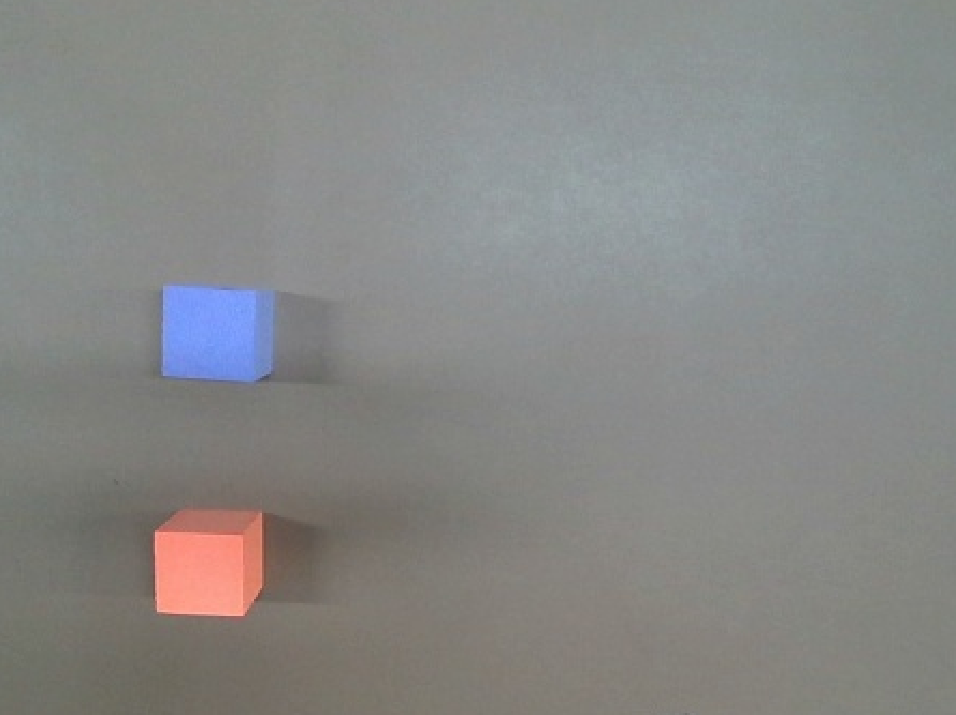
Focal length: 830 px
For a loop over y counting up from 0 in top-left-origin pixel coordinates, which is reached first, the orange block at pixel (209, 550) or the blue block at pixel (218, 329)? the blue block
Sweeping upward from the bottom border of the picture, would the blue block at pixel (218, 329) be reached after the orange block at pixel (209, 550)? yes
Is the blue block at pixel (218, 329) closest to the right or left edge of the photo? left
